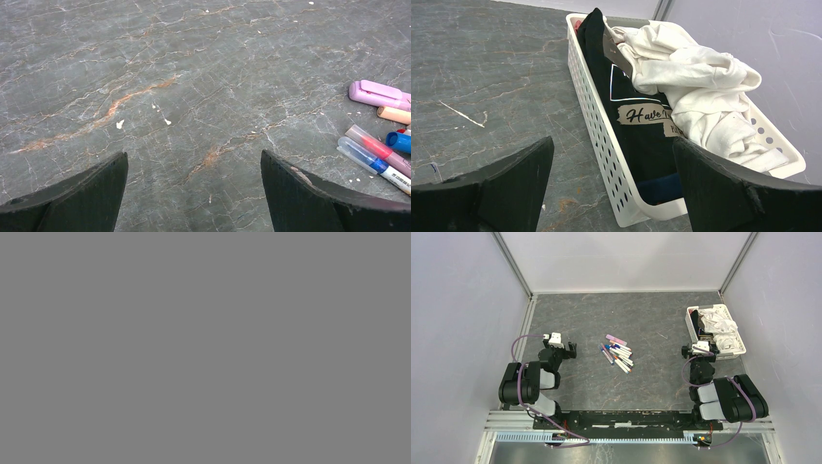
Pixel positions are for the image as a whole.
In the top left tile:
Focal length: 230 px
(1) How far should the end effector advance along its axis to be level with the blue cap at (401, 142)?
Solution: 3.4 centimeters
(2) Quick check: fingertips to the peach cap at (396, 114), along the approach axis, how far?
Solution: 7.5 centimeters
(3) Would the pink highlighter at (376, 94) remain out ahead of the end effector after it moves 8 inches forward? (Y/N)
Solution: N
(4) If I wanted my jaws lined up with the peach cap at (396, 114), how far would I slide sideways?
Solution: 20.6 centimeters to the right
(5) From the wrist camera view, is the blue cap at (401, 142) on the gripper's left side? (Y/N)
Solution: N
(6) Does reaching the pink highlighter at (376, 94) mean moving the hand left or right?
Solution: Right
